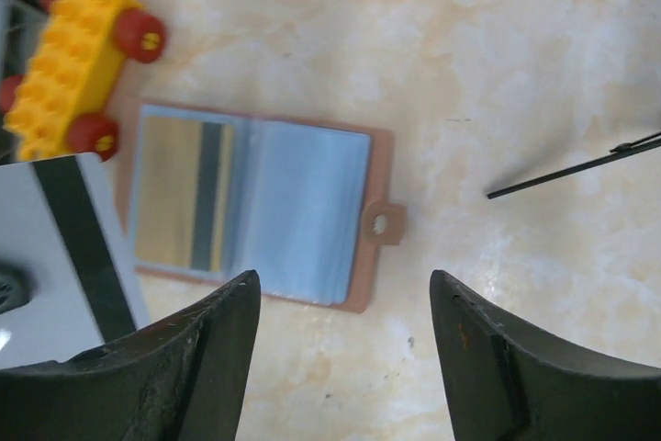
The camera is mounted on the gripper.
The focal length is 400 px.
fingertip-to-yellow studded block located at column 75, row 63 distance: 7.5 inches
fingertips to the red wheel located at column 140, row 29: 7.1 inches
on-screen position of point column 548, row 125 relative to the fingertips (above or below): above
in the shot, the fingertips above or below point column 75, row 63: below
